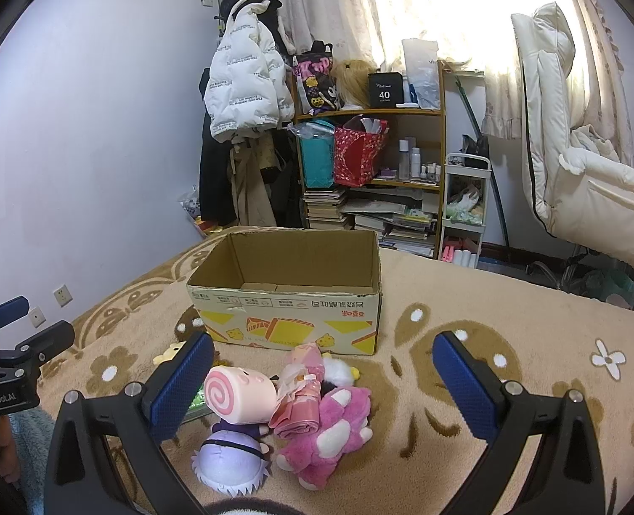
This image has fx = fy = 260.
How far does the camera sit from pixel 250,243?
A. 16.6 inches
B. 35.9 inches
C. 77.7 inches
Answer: A
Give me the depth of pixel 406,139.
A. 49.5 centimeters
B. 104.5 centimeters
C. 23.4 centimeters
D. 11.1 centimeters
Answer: B
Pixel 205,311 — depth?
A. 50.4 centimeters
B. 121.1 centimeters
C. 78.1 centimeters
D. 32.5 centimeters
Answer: D
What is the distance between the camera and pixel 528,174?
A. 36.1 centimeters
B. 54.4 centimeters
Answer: B
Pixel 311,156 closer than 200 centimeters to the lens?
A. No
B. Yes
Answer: B
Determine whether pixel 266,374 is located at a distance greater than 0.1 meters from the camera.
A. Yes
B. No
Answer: A
